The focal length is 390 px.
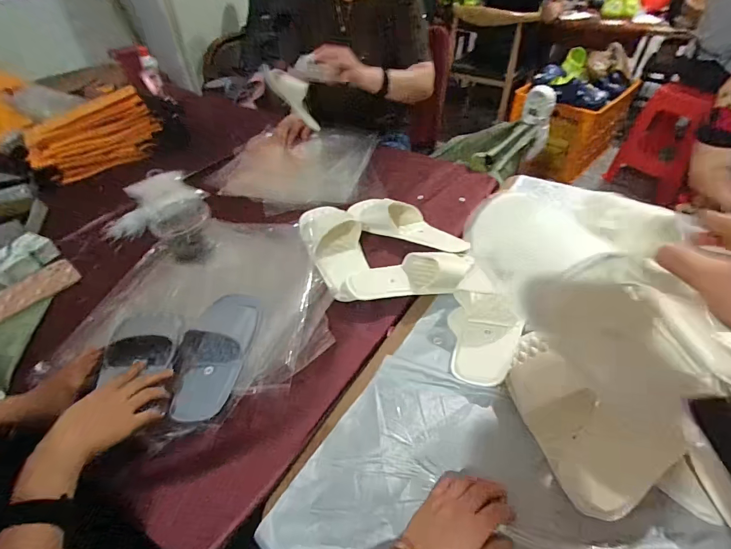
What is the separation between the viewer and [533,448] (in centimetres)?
50.7

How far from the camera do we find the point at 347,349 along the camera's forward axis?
2.070 feet

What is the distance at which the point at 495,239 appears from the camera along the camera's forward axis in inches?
17.18

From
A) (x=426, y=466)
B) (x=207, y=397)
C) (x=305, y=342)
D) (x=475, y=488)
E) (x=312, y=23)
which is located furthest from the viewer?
(x=312, y=23)

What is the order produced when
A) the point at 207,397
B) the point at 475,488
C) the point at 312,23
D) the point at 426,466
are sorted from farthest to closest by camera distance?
the point at 312,23 > the point at 207,397 > the point at 426,466 > the point at 475,488

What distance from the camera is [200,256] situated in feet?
2.595

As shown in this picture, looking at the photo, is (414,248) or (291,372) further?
(414,248)

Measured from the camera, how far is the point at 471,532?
42.2 cm

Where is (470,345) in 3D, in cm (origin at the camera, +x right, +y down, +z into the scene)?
(16.7, 11.3, 61.9)

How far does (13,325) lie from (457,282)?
0.773 m

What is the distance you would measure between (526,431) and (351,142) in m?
0.917

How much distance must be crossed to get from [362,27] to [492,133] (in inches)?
22.46

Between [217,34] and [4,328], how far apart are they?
2.139m

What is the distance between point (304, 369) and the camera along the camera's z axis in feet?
1.939

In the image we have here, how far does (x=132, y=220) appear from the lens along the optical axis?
0.881 metres

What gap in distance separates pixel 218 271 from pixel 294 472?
0.417m

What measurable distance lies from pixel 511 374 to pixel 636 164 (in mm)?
2076

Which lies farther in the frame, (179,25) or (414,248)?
(179,25)

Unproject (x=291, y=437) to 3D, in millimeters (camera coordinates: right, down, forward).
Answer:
(-104, 229, 546)

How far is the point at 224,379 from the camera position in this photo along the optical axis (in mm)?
581

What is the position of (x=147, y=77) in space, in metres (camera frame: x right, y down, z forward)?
(-0.699, -0.633, 1.248)

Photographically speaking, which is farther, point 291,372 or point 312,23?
point 312,23

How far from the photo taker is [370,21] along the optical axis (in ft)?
3.777
